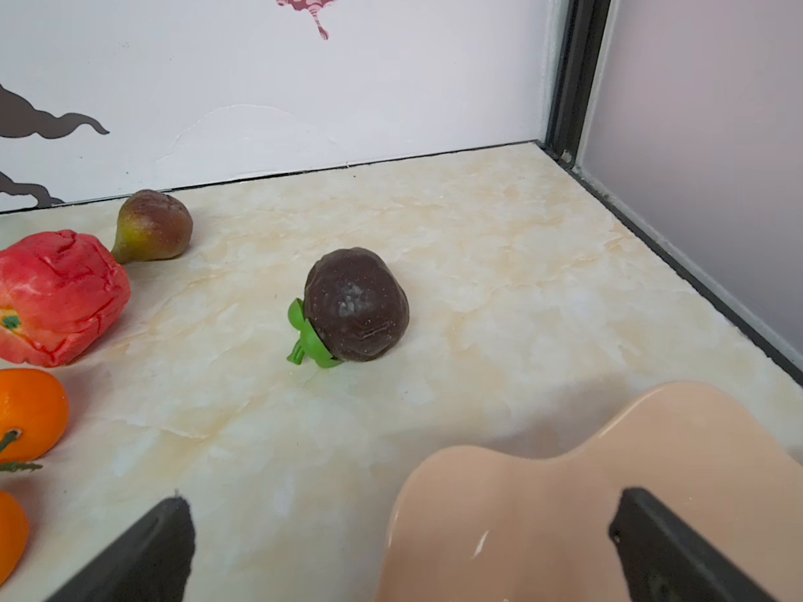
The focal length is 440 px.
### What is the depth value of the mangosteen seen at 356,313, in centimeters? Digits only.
22.6

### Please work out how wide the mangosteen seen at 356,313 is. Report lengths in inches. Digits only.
2.6

